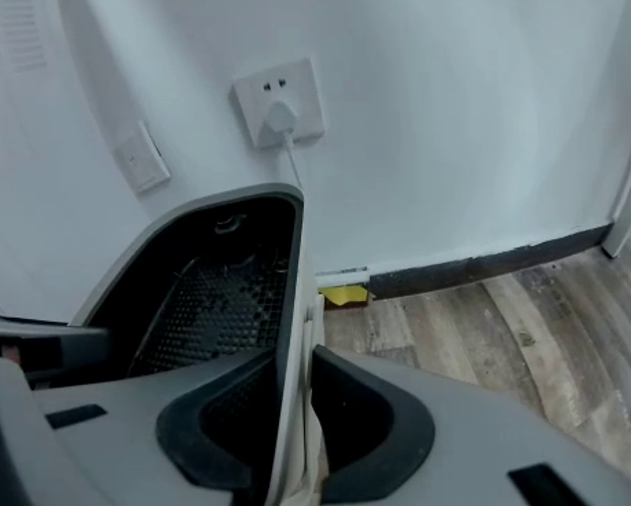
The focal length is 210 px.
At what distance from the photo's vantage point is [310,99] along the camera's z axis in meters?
0.186

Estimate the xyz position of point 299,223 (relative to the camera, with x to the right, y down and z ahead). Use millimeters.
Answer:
(-11, -20, 137)

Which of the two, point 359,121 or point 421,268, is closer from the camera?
point 359,121

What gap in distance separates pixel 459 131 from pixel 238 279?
300mm

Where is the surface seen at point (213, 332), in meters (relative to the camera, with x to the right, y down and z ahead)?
(-0.082, 0.066, 0.153)

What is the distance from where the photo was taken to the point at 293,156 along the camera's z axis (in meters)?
0.224

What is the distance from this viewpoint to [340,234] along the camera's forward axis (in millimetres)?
305

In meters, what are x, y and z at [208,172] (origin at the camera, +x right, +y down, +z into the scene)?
(-0.142, -0.107, 0.244)

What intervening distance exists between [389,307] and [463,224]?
0.183m

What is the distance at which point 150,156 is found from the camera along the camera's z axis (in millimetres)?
217

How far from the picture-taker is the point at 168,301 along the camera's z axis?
17.4 centimetres

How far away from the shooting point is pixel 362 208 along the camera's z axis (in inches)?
10.87

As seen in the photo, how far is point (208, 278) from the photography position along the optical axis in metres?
0.189

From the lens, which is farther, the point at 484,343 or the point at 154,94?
the point at 484,343

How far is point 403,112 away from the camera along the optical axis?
195 millimetres

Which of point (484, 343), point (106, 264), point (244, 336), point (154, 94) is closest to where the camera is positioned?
point (244, 336)

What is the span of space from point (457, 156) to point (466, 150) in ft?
0.050

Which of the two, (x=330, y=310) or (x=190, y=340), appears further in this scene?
(x=330, y=310)

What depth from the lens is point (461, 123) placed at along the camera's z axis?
19.5 centimetres

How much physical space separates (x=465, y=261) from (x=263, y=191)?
13.54 inches

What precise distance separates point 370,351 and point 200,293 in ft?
0.870

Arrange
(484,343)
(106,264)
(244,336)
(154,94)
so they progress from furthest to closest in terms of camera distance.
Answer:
(484,343) → (106,264) → (154,94) → (244,336)

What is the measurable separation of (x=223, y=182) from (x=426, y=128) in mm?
263
